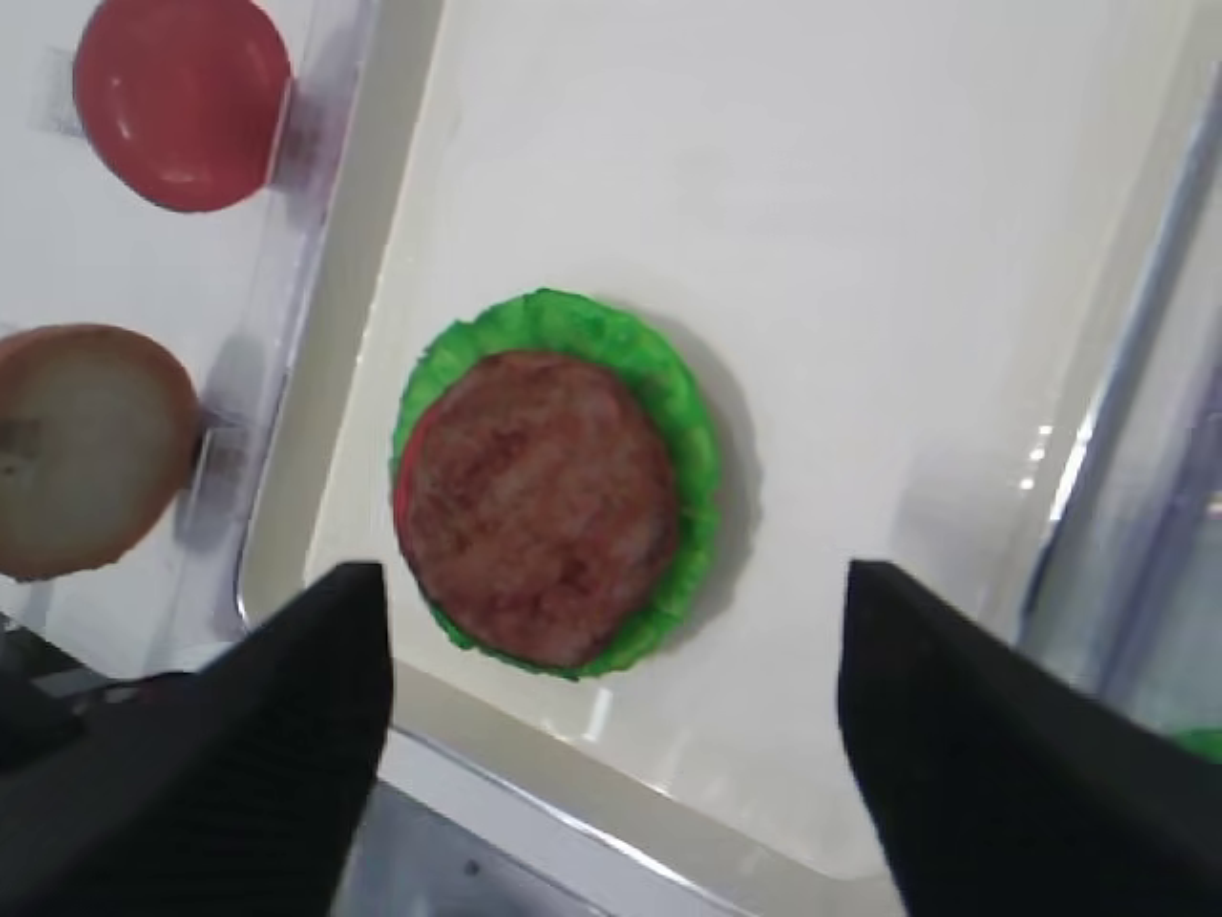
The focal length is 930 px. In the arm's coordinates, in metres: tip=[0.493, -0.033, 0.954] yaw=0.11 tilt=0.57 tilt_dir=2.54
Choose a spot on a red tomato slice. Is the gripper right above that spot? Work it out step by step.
Red tomato slice: pixel (180, 81)
Where the gripper would land: (860, 507)
Error right in the image ≈ -0.211 m
Error up in the image ≈ 0.135 m
Image right, in the arm's axes = (cos(yaw), sin(yaw)) = (cos(0.11), sin(0.11)) = (0.994, 0.110)
Image up, in the arm's axes = (-sin(yaw), cos(yaw)) = (-0.110, 0.994)
Move = error right * image right + error up * image up = -0.211 * (0.994, 0.110) + 0.135 * (-0.110, 0.994) = (-0.225, 0.111) m
Target = tip + move = (0.493, -0.033) + (-0.225, 0.111) = (0.268, 0.078) m
Distance to move = sqrt((-0.225)^2 + 0.111^2) = 0.251 m
Lined up (within 0.02 m)? 0.251 >= 0.02, so no
